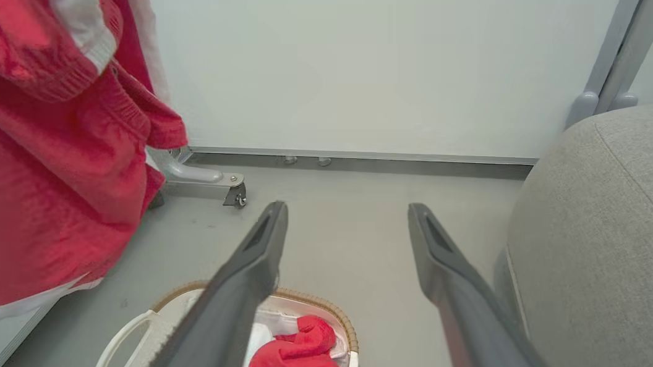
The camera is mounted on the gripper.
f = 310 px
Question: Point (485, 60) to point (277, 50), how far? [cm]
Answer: 40.7cm

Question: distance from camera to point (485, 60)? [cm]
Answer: 55.0cm

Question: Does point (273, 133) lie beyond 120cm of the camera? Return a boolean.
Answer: false

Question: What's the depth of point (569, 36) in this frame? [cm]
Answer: 49.0cm

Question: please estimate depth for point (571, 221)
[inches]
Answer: 11.4in

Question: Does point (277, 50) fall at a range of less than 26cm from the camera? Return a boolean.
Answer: false

